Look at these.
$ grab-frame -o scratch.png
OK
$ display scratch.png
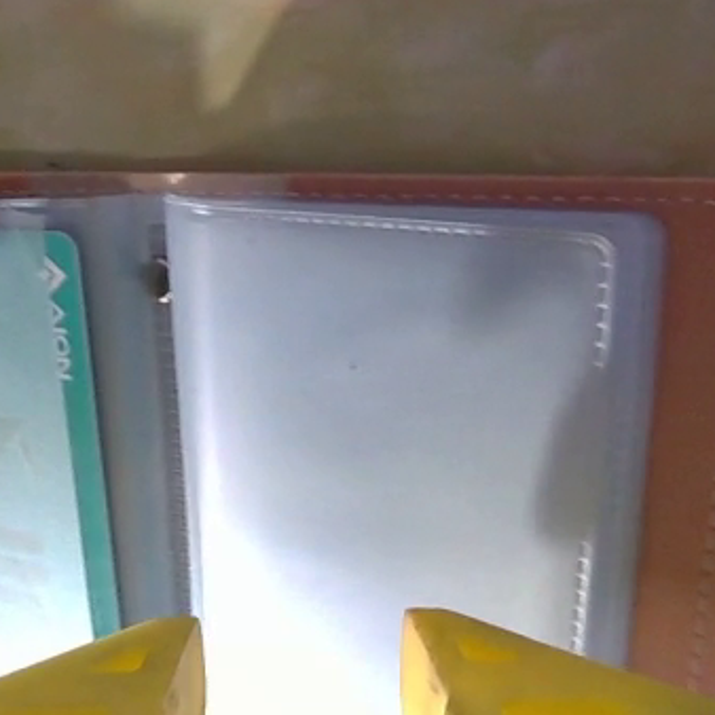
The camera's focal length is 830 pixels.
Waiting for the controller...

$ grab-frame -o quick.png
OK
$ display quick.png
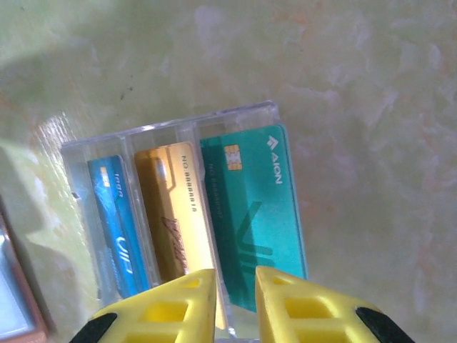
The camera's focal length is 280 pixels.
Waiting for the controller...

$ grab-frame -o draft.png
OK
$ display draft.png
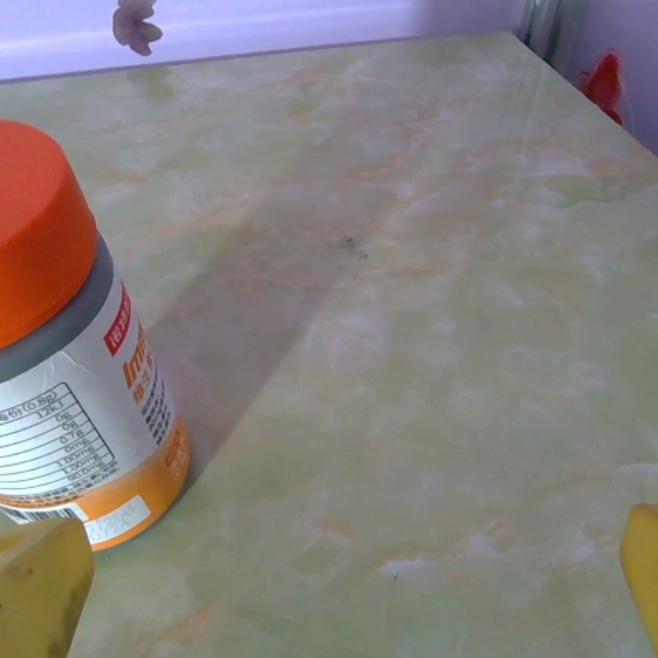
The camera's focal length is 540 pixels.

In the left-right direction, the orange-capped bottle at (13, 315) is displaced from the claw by 6 cm to the left.
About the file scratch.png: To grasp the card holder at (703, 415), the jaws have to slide right.
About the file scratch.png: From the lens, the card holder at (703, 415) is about 10 cm away.
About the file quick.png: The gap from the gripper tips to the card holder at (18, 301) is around 17 cm.
